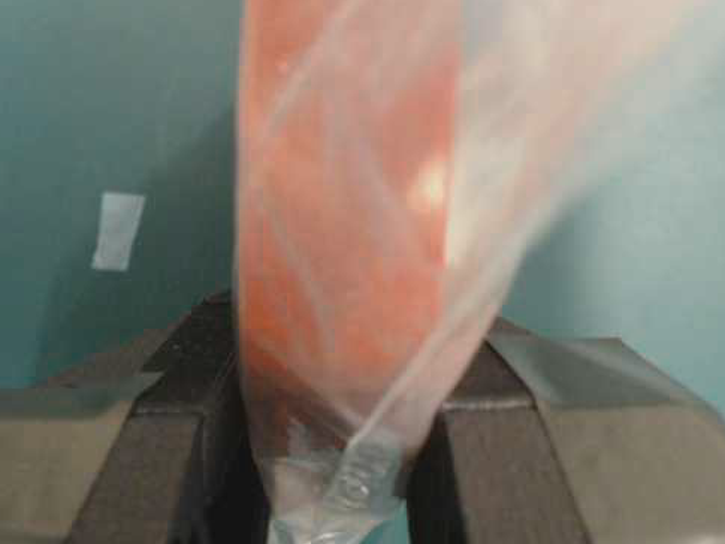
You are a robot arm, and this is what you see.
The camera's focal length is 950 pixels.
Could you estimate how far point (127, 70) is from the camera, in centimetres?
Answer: I'd say 16.2 cm.
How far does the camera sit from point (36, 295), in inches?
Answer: 6.0 in, roughly.
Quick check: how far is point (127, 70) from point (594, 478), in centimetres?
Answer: approx 11.5 cm
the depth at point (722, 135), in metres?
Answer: Close to 0.173 m.
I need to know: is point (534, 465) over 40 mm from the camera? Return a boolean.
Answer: true
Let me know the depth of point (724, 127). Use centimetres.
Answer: It's about 17.3 cm away.
